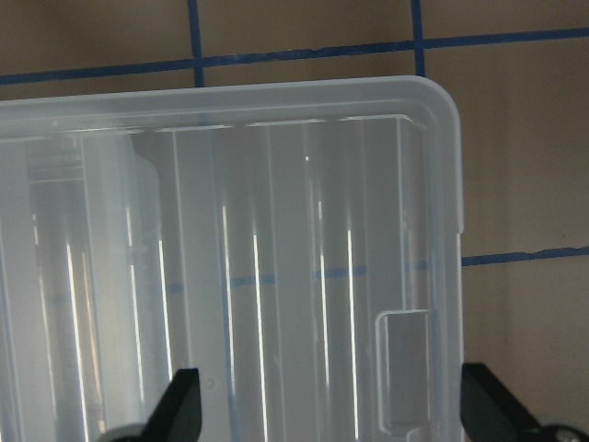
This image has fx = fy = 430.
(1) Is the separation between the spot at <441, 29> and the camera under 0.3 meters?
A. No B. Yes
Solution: A. No
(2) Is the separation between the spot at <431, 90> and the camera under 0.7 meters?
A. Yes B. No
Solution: A. Yes
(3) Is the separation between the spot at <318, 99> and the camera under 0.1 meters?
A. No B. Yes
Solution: A. No
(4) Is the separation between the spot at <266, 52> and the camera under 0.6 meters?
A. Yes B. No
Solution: A. Yes
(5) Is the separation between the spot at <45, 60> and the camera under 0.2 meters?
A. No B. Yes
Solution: A. No
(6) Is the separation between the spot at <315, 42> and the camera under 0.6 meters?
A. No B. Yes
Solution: B. Yes
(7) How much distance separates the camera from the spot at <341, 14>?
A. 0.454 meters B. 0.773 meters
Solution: A. 0.454 meters
